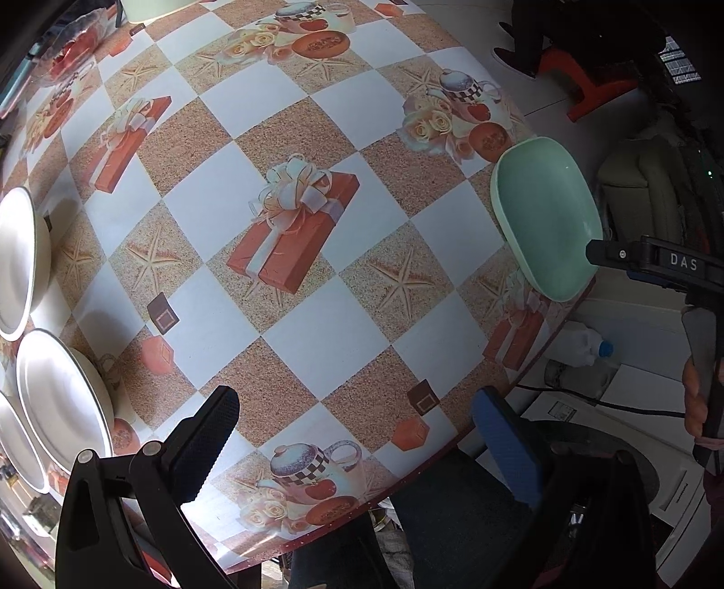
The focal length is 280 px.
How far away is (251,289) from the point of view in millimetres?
156

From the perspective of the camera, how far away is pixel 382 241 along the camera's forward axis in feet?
0.553

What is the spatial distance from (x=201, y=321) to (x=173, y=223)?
6.4 cm

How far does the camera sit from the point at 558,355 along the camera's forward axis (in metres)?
0.710

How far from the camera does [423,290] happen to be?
6.99 inches

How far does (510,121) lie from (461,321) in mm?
183

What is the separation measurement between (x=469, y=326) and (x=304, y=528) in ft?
0.697

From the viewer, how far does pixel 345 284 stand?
167 millimetres

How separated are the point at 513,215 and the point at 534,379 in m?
0.822

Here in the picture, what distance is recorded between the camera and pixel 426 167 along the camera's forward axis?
0.169m

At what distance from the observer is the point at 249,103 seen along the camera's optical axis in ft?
0.460

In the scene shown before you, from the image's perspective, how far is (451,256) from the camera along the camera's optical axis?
0.587ft

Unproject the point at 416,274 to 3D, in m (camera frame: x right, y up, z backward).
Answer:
(0.038, 0.021, -0.175)

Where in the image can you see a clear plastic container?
[68, 59]

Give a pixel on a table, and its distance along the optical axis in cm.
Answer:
[289, 213], 15.6 cm

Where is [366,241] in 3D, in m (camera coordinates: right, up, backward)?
(0.006, 0.040, -0.167)
